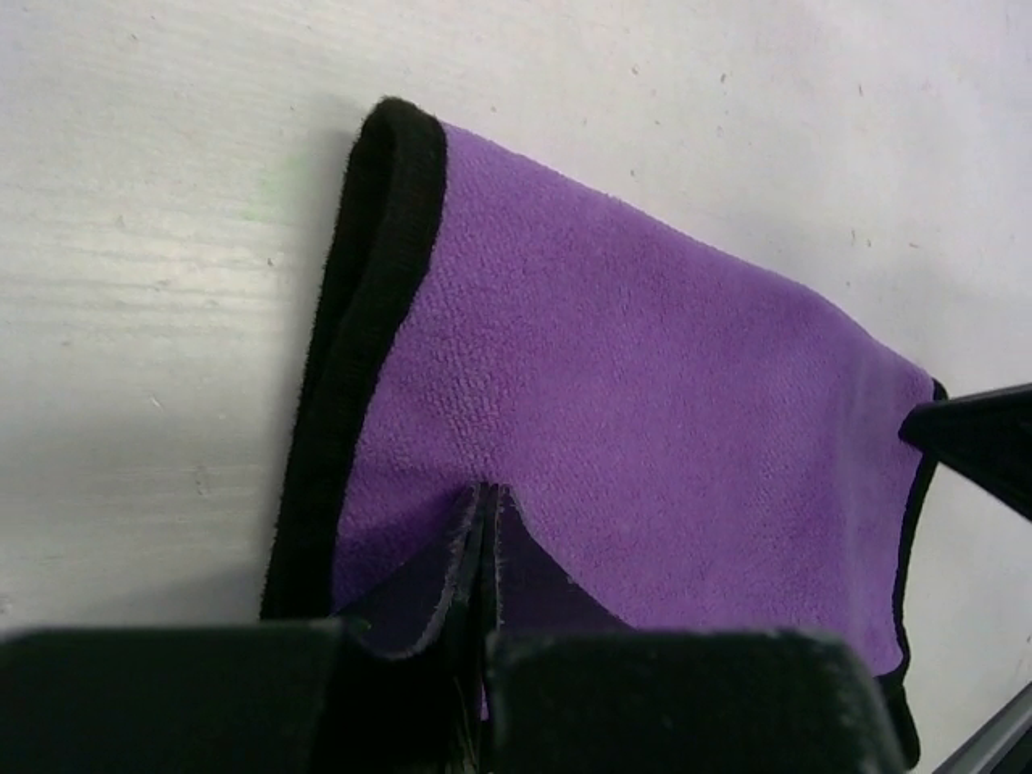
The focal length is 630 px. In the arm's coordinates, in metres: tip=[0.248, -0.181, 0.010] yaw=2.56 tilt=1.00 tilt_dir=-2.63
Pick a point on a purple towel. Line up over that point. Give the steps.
Purple towel: at (686, 418)
Spot straight below the gripper: (477, 492)
Error right in the image ≈ 0.068 m
Error up in the image ≈ 0.017 m
Image right, in the arm's axes = (cos(yaw), sin(yaw)) = (cos(2.56), sin(2.56)) = (-0.836, 0.549)
Image up, in the arm's axes = (-sin(yaw), cos(yaw)) = (-0.549, -0.836)
Move = error right × image right + error up × image up = 0.068 × (-0.836, 0.549) + 0.017 × (-0.549, -0.836) = (-0.066, 0.023) m
Target = tip + move = (0.248, -0.181) + (-0.066, 0.023) = (0.182, -0.158) m
Distance to move = √((-0.066)² + 0.023²) = 0.070 m
Lined up to begin with (within 0.02 m)? 0.070 ≥ 0.02, so no
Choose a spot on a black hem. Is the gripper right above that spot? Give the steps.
Black hem: at (392, 200)
Spot straight below the gripper: (477, 492)
Error right in the image ≈ -0.028 m
Error up in the image ≈ 0.063 m
Image right, in the arm's axes = (cos(yaw), sin(yaw)) = (cos(2.56), sin(2.56)) = (-0.836, 0.549)
Image up, in the arm's axes = (-sin(yaw), cos(yaw)) = (-0.549, -0.836)
Move = error right × image right + error up × image up = -0.028 × (-0.836, 0.549) + 0.063 × (-0.549, -0.836) = (-0.011, -0.068) m
Target = tip + move = (0.248, -0.181) + (-0.011, -0.068) = (0.237, -0.249) m
Distance to move = √((-0.011)² + (-0.068)²) = 0.069 m
Lined up (within 0.02 m)? 0.069 ≥ 0.02, so no
